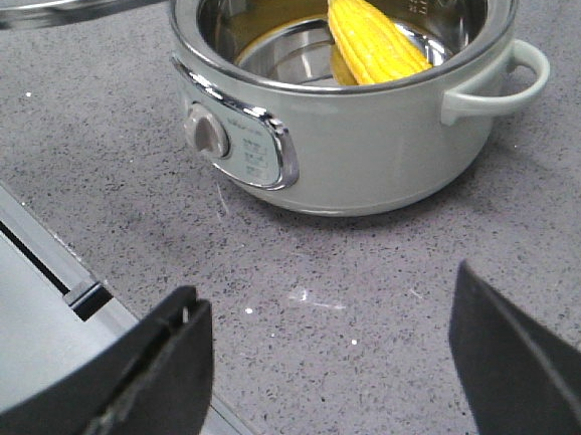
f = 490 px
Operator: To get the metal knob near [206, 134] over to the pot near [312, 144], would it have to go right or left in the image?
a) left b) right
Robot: b
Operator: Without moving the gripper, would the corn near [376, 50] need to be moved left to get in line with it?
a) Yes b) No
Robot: a
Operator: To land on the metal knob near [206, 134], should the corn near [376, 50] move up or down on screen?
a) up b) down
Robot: b
